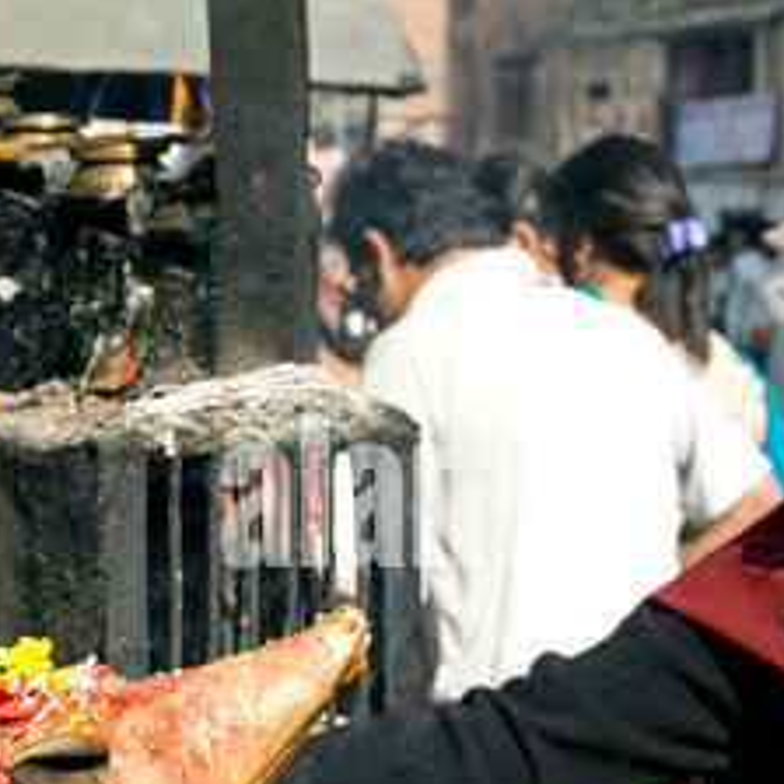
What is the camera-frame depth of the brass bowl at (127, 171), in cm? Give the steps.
Opposite edges: (65, 192), (176, 139)
Real size across the view ≈ 18.9 cm
Apparent size = √((176 − 65)² + (192 − 139)²) = 123 px
Focal length ≈ 1550 px
Distance = focal length × real size ÷ apparent size = 1550 × 18.9 ÷ 123 = 238.2 cm
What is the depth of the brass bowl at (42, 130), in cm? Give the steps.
Opposite edges: (1, 127), (81, 127)
Real size across the view ≈ 13.3 cm
Apparent size = 81 − 1 = 80 px
Distance = focal length × real size ÷ apparent size = 1550 × 13.3 ÷ 80 = 257.7 cm
